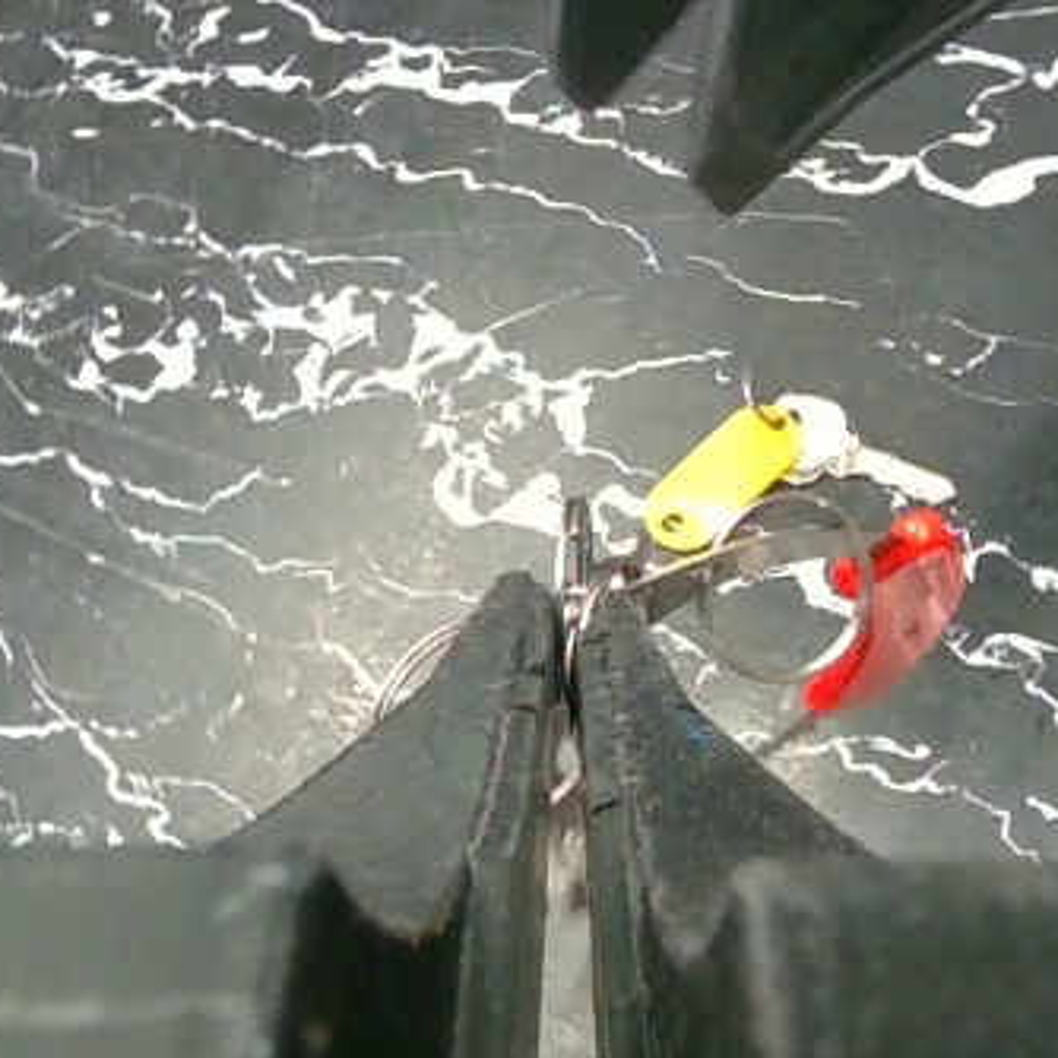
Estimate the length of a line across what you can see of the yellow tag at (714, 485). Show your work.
Actual size ≈ 4.9 cm
Edges: (655, 542), (789, 415)
Apparent size = sqrt((789 - 655)^2 + (542 - 415)^2) = 185 px
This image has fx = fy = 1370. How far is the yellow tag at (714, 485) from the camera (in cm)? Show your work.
Depth = focal length * actual size / apparent size = 1370 * 4.9 / 185 = 36.3 cm
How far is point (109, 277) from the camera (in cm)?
44.7
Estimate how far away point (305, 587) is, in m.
0.375
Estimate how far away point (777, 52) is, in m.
0.206
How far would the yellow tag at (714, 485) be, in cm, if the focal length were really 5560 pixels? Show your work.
Depth = focal length * actual size / apparent size = 5560 * 4.9 / 185 = 147.3 cm
